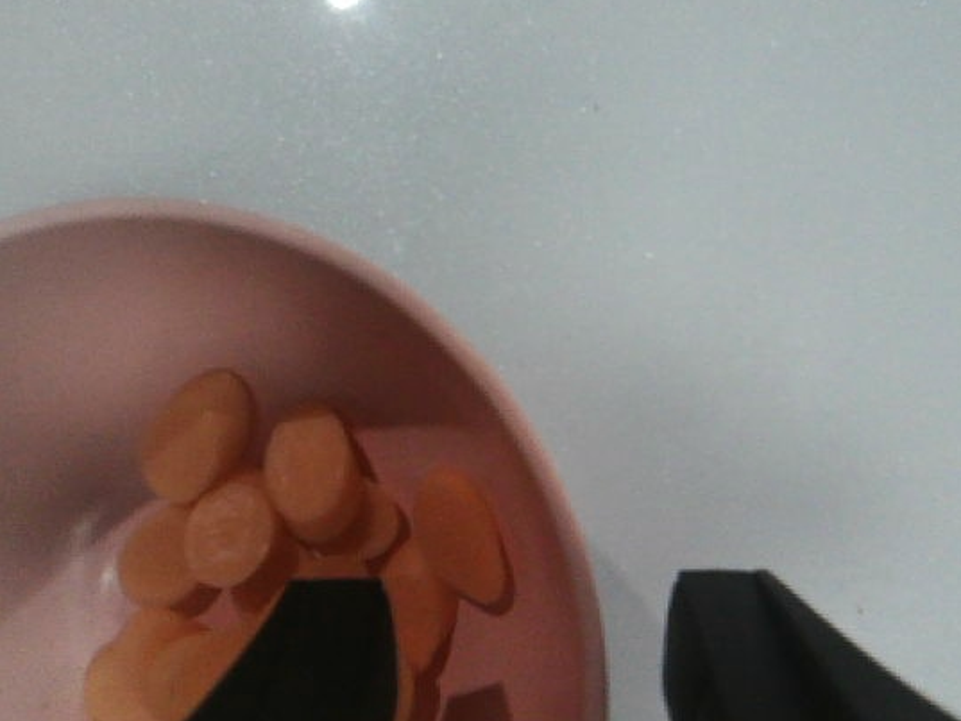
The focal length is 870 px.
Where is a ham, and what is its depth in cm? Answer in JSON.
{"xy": [315, 473], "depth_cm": 16.5}
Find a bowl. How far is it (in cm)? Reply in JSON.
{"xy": [67, 335], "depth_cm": 15.5}
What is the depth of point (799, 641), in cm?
9.1
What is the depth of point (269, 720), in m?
0.083
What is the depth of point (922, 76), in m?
0.177
